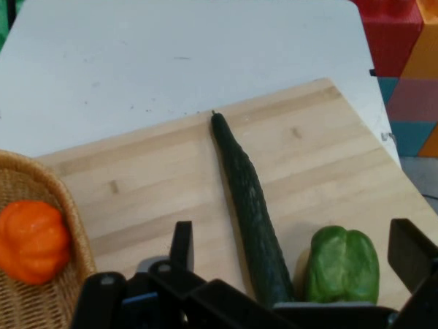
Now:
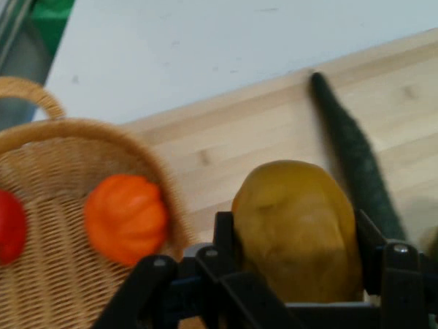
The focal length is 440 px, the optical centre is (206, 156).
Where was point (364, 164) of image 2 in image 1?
[249, 191]
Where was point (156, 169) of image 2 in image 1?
[60, 196]
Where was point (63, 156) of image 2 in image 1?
out of view
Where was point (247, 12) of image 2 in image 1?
[164, 59]
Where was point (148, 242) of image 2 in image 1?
[47, 261]
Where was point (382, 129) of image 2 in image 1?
[270, 163]
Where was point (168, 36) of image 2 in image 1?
[91, 78]
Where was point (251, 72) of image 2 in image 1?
[164, 112]
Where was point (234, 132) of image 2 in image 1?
[143, 165]
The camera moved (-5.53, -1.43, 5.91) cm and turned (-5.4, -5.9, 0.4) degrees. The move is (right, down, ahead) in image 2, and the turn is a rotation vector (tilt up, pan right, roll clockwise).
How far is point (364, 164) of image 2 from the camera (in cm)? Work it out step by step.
Match in image 1: (249, 191)
Lens distortion: small
Corrected for the turn = (249, 191) rotated by (5.4, 5.9, -0.4) degrees = (295, 149)
Disparity in x = 295 - 364 = -69 px
Pixels from centre = 295 - 206 = 89 px
Depth = (focal length * move right - pixels from centre * move ahead) / disparity = (440 * (-5.53) - 89 * 5.91) / (-69) = (-2433.2 - 525.99) / (-69) = -2959.19 / (-69) = 42.9 cm
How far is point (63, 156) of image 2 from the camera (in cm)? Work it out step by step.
Match in image 1: out of view, so can't triangulate
Depth by eye: about 46.2 cm
